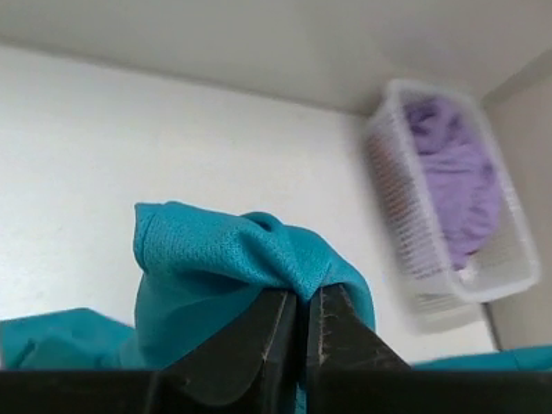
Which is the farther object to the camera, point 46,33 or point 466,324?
point 466,324

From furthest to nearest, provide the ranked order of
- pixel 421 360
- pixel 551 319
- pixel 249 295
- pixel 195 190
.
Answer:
pixel 551 319 → pixel 421 360 → pixel 195 190 → pixel 249 295

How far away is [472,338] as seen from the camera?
0.85 metres

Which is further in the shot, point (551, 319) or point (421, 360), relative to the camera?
point (551, 319)

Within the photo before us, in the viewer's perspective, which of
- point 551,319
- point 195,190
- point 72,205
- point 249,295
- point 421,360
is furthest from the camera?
point 551,319

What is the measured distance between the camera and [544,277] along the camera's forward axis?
86.4 centimetres

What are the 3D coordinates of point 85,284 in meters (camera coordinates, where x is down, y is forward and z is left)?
(0.073, 0.526, 0.178)

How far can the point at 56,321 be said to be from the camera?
0.48m

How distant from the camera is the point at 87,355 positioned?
0.44m

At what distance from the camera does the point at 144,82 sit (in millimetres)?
653

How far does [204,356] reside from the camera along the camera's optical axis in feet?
0.29

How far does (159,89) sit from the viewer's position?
2.170 feet

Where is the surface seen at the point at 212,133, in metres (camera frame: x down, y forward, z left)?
(-0.090, 0.685, 0.077)

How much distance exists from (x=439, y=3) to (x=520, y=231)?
0.41 metres

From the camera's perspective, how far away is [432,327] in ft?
2.63

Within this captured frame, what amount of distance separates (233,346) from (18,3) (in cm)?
53.5

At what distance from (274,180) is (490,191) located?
0.37m

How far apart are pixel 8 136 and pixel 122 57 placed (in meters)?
0.16

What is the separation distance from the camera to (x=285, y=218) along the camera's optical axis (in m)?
0.71

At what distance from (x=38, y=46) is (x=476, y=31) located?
1.775 ft

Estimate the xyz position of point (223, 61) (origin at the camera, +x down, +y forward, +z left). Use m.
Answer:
(-0.176, 0.674, 0.063)

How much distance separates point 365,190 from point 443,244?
15.1 cm
